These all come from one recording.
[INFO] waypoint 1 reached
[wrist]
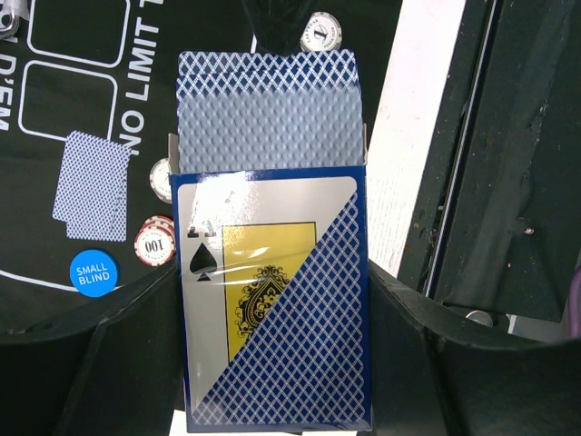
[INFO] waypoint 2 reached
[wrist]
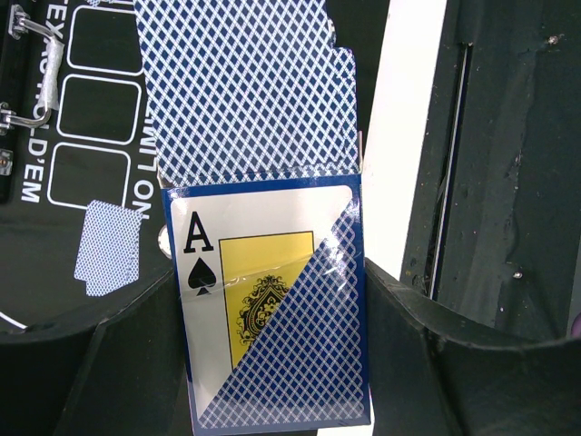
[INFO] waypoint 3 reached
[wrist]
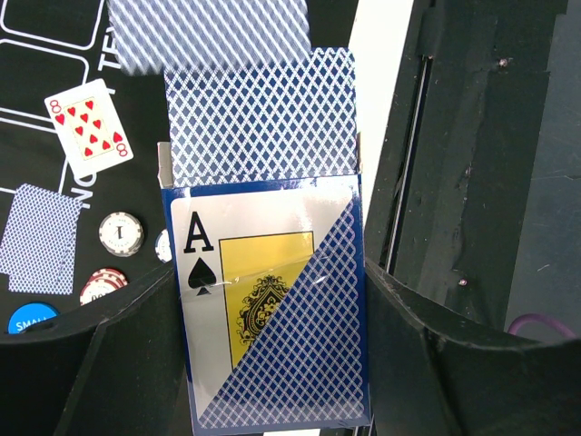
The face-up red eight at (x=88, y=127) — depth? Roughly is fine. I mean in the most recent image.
Somewhere near 359 mm.
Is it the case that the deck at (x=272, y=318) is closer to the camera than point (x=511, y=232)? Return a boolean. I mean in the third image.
True
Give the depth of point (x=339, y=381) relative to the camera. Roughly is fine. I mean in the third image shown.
123 mm from the camera.
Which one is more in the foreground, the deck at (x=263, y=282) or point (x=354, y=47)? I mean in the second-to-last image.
The deck at (x=263, y=282) is closest.
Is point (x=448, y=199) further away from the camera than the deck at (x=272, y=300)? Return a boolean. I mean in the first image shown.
True
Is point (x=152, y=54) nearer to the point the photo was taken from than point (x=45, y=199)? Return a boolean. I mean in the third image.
True
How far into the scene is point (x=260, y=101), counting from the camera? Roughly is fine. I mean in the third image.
The depth is 118 mm.
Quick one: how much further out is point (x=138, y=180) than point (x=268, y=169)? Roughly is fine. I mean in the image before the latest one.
My estimate is 281 mm.
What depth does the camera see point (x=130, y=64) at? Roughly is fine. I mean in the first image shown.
Roughly 346 mm.
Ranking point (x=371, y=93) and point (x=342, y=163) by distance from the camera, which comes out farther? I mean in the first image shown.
Point (x=371, y=93) is farther.
